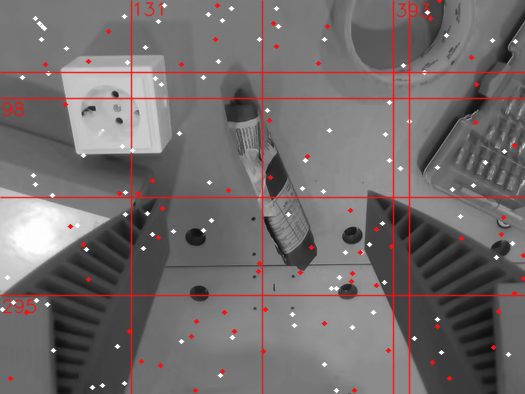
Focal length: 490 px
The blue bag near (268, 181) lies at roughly 0.382 m from the camera.
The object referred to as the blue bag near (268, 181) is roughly 0.151 m long.
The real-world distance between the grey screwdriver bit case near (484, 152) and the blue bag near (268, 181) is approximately 0.170 m.
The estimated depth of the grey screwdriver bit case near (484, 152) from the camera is 0.391 m.
